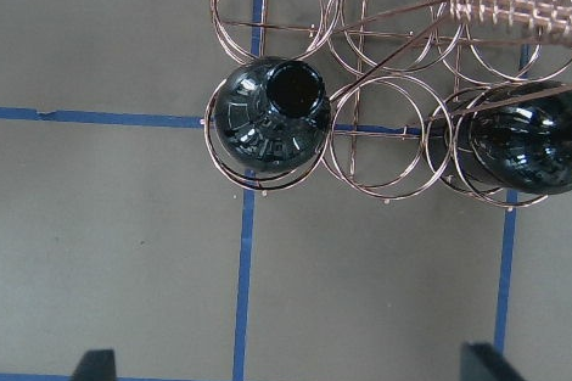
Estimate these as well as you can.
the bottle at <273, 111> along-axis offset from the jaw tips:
3.6 inches
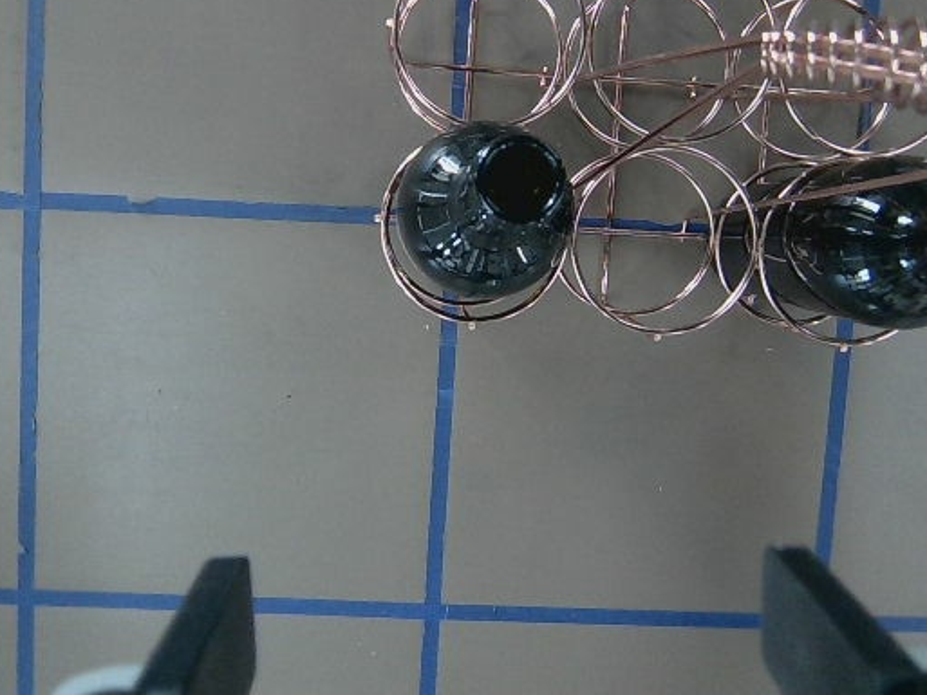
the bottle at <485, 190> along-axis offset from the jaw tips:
3.2 inches
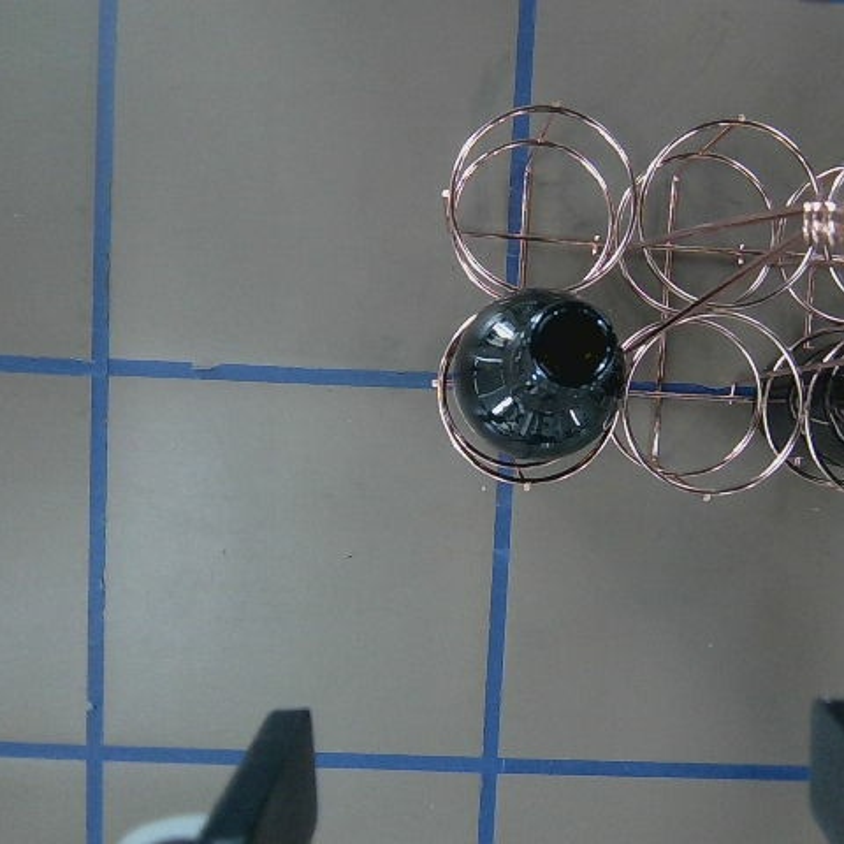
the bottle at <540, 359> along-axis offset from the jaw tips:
3.3 inches
